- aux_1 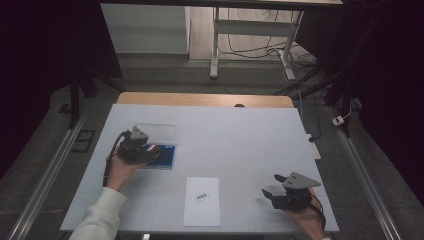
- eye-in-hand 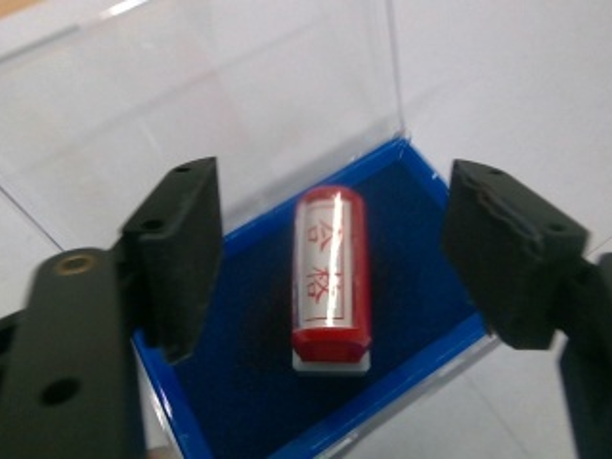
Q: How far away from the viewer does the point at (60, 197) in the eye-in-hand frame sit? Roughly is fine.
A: Maybe 19 cm.
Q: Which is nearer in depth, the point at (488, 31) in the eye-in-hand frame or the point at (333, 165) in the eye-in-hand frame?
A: The point at (333, 165) in the eye-in-hand frame, by the look of it.
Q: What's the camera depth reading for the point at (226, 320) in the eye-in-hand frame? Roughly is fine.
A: Roughly 15 cm from the viewpoint.
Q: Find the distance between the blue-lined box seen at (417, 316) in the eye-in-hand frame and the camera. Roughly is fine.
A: 15 cm from the camera.
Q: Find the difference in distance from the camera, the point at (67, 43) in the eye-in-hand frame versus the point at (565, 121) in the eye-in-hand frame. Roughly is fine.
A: About 4 cm further away.
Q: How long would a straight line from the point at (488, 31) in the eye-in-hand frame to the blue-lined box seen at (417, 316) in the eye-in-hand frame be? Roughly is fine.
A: ~17 cm
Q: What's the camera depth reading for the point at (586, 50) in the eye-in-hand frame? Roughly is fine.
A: I'd say 21 cm.
